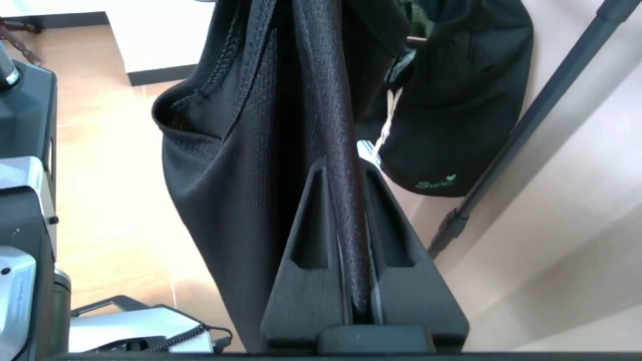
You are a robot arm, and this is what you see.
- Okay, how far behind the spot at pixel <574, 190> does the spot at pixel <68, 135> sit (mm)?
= 927
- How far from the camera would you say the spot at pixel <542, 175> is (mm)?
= 630
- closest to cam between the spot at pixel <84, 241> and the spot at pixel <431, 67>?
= spot at pixel <431, 67>
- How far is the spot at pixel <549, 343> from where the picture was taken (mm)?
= 702
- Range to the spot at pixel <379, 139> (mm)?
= 728
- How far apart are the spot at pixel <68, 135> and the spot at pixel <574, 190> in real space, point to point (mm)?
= 1915
